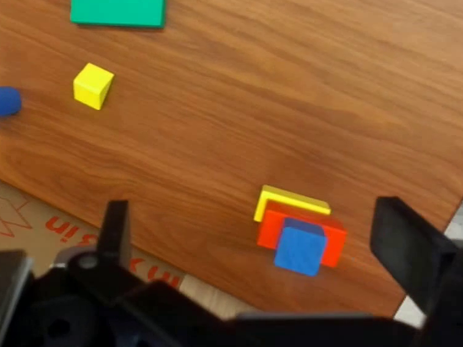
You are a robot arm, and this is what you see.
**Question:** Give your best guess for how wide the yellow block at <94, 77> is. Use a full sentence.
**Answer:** A gripper closing on the yellow block at <94, 77> needs an opening of about 3.4cm.

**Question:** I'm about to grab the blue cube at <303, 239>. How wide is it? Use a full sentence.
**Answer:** Width-wise, the blue cube at <303, 239> comes in at 3.0cm.

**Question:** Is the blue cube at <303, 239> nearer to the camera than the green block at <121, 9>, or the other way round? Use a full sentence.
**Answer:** Weighing the green block at <121, 9> against the blue cube at <303, 239> for camera distance, the nearer is the blue cube.

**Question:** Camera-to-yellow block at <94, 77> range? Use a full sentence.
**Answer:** The depth of the yellow block at <94, 77> is 43.7cm.

